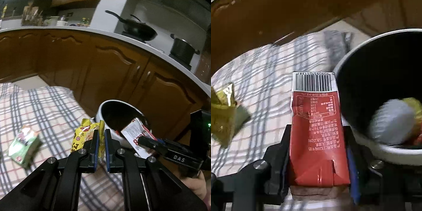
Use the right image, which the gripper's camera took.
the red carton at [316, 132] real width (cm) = 3.0
